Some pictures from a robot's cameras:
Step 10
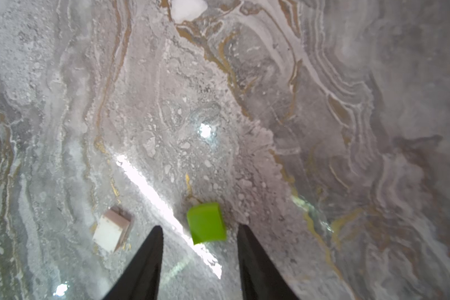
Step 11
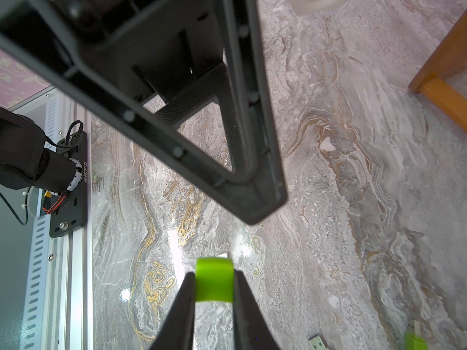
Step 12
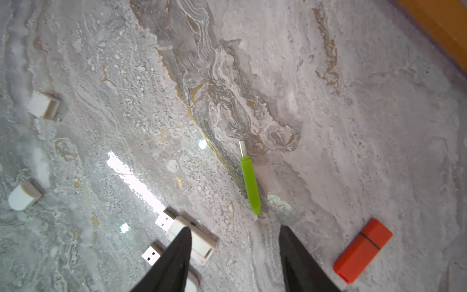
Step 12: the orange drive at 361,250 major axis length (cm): 5.5
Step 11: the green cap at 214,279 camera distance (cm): 8.9
